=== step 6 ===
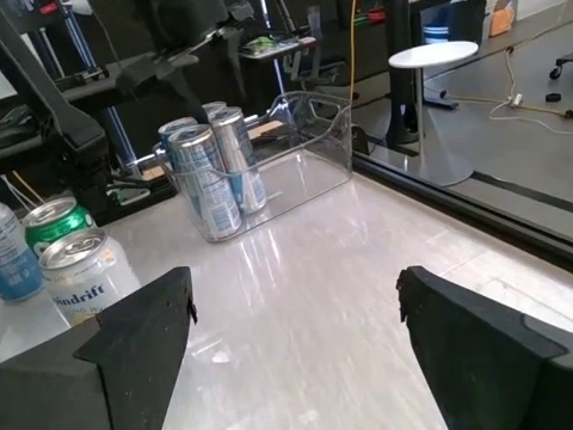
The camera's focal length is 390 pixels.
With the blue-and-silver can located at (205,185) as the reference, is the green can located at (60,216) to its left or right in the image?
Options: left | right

left

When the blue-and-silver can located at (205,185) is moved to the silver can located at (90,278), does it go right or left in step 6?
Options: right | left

left

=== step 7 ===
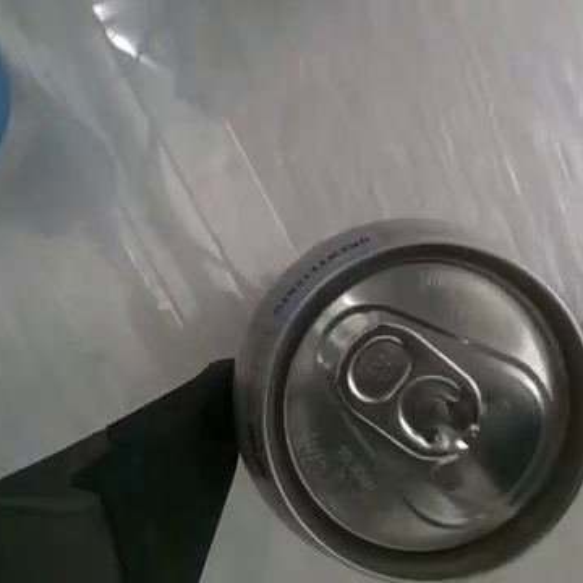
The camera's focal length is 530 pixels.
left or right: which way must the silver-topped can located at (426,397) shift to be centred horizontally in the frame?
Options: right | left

left

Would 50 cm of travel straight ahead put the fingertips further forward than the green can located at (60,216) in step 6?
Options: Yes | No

Yes

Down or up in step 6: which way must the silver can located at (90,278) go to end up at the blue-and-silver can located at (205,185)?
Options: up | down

up

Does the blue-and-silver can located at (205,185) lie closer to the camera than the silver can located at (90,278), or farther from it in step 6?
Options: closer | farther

farther

